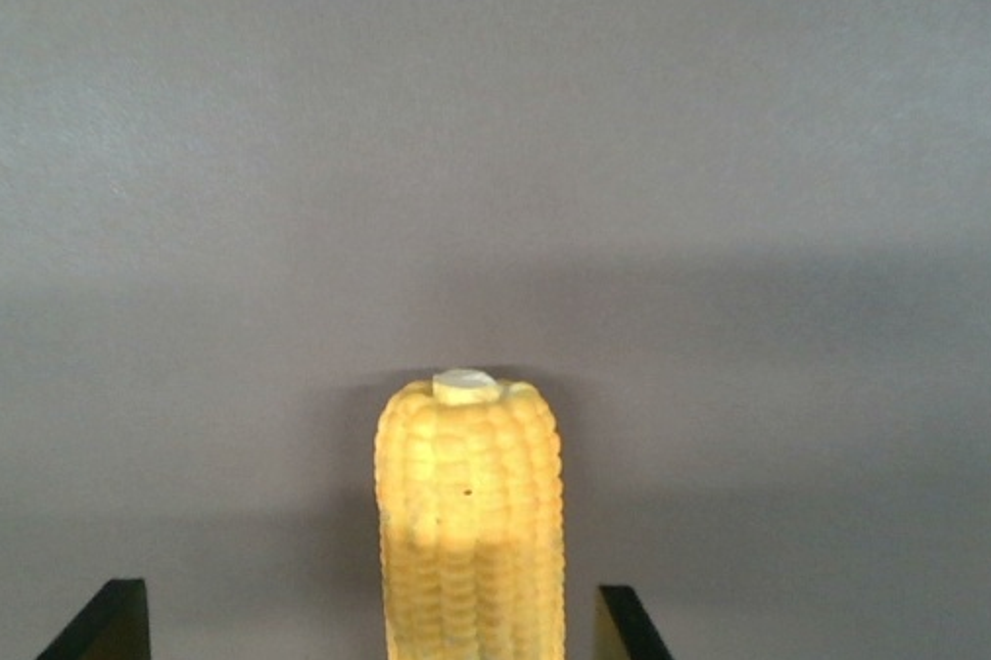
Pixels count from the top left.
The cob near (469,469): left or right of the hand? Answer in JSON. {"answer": "right"}
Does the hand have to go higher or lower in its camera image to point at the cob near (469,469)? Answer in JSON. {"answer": "up"}
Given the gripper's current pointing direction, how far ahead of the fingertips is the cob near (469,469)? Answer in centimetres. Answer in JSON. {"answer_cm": 1.4}
